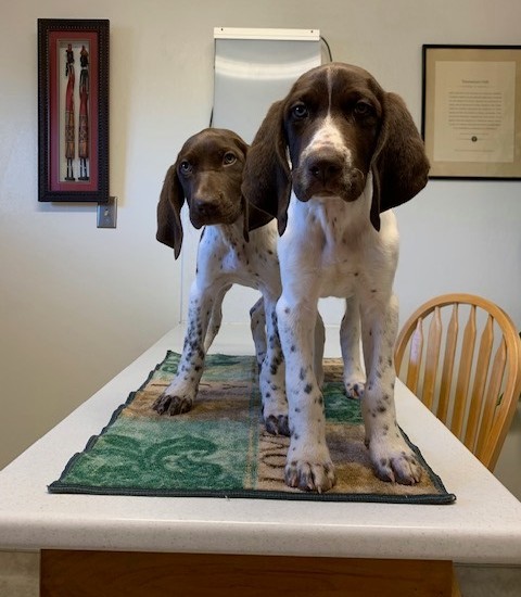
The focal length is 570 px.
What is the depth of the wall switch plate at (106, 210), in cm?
258.6
